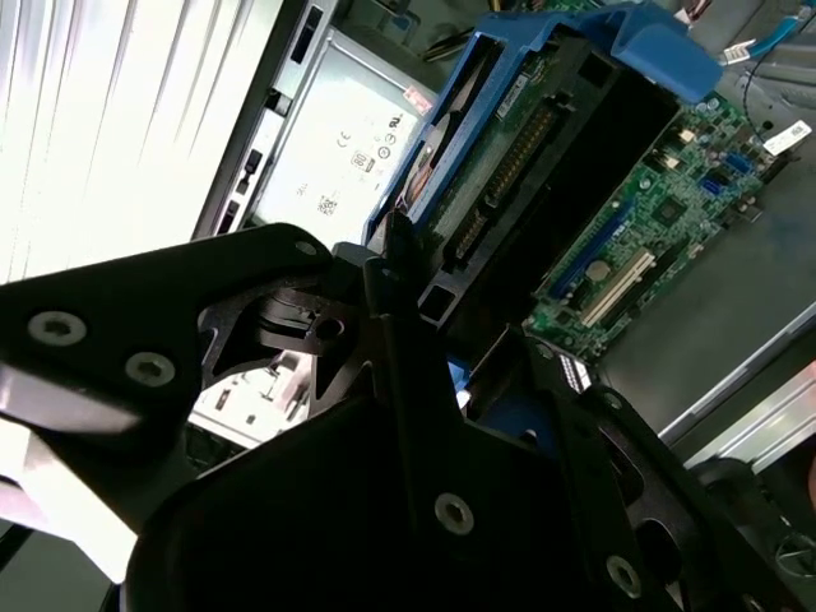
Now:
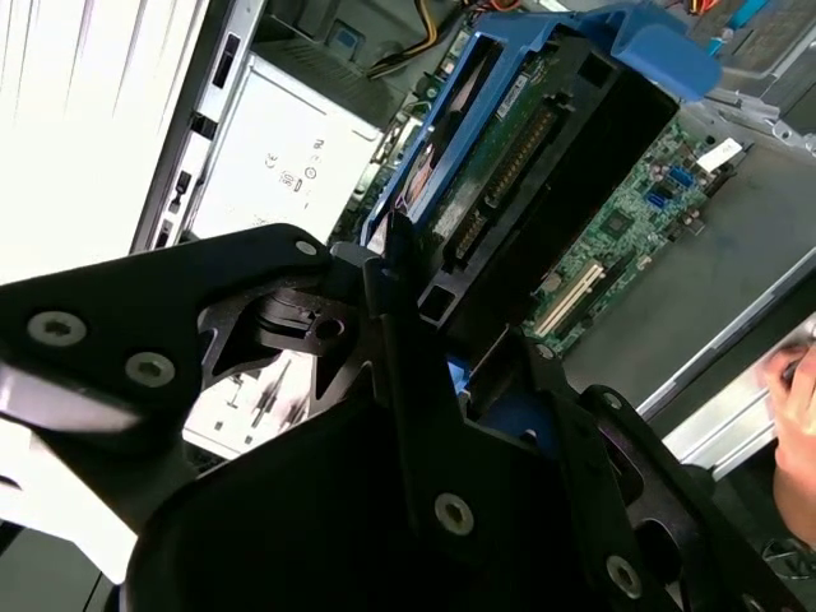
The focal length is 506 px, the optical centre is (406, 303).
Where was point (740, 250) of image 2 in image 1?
[805, 236]
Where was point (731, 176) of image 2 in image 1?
[791, 161]
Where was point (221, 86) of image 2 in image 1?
[299, 61]
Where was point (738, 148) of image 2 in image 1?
[808, 131]
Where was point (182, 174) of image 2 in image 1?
[253, 152]
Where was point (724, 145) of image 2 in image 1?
[794, 128]
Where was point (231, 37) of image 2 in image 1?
[313, 10]
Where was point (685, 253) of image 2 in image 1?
[740, 240]
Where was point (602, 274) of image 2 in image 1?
[653, 263]
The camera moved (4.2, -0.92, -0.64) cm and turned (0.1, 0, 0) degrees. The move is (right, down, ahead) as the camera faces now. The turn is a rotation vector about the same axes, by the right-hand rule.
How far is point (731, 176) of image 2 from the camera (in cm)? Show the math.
Match in image 1: (791, 161)
Lens distortion: small
Without the rotation = (791, 161) rotated by (-0.1, 0, 0) degrees = (791, 162)
Shift in x = 791 - 731 = 60 px
Pixels from centre = 791 - 406 = 385 px
Depth = (focal length * move right - pixels from centre * move ahead) / shift = (506 * 4.2 - 385 * (-0.64)) / 60 = (2125.2 - (-246.4)) / 60 = 2371.6 / 60 = 39.5 cm
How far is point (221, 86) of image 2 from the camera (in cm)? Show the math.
Match in image 1: (299, 61)
Lens distortion: small
Without the rotation = (299, 61) rotated by (-0.1, 0, 0) degrees = (299, 62)
Shift in x = 299 - 221 = 78 px
Pixels from centre = 299 - 406 = -107 px
Depth = (focal length * move right - pixels from centre * move ahead) / shift = (506 * 4.2 - (-107) * (-0.64)) / 78 = (2125.2 - 68.48) / 78 = 2056.72 / 78 = 26.4 cm
